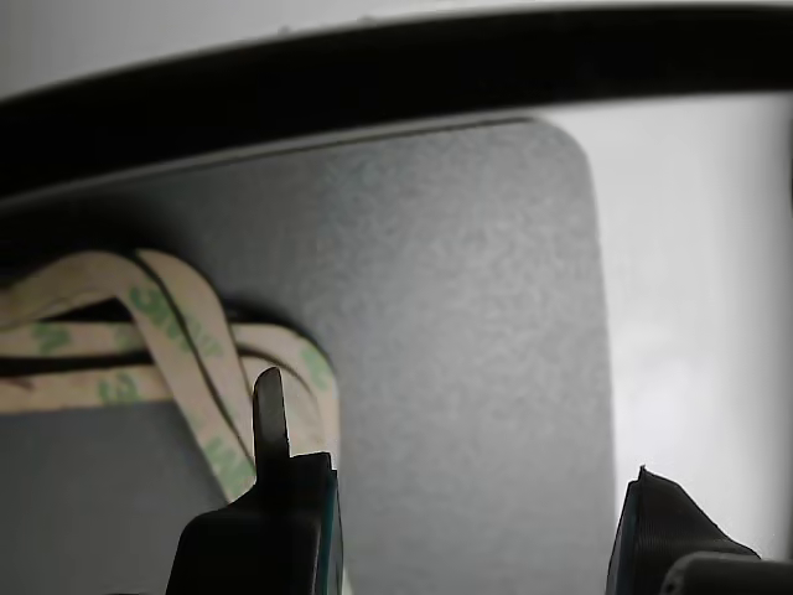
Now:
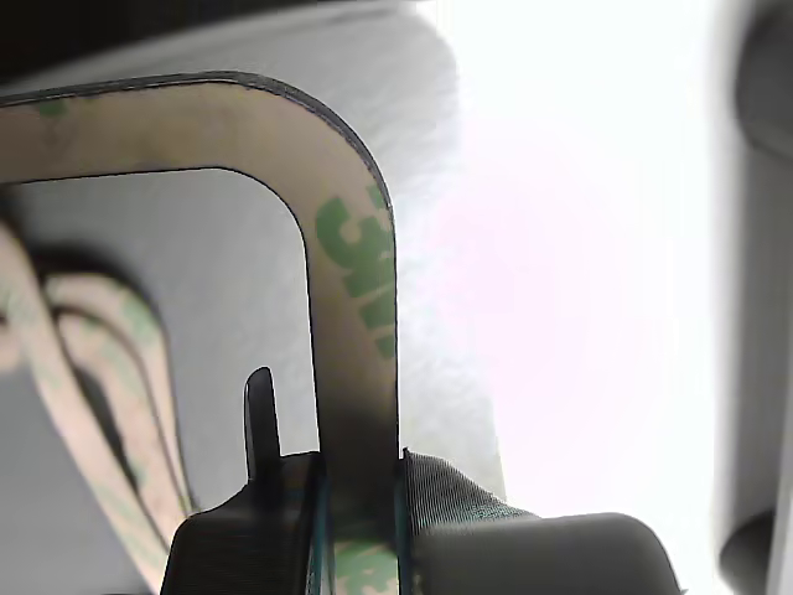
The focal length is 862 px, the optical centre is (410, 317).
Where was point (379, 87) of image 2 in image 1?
[558, 171]
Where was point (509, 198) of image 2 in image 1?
[649, 281]
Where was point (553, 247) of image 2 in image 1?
[677, 327]
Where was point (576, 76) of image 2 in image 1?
[711, 180]
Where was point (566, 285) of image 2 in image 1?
[684, 362]
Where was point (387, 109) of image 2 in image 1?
[562, 191]
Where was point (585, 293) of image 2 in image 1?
[697, 369]
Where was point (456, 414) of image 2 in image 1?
[579, 472]
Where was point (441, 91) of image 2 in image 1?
[607, 181]
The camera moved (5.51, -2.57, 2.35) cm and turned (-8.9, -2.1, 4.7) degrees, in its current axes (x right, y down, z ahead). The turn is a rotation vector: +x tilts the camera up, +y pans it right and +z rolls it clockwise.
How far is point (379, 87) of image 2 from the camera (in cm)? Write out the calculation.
Match in image 1: (558, 171)
Lens distortion: too large to triangulate
Estimated depth ~ 21.2 cm
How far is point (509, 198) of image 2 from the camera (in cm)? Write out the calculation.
Match in image 1: (649, 281)
Lens distortion: too large to triangulate
Estimated depth ~ 23.0 cm
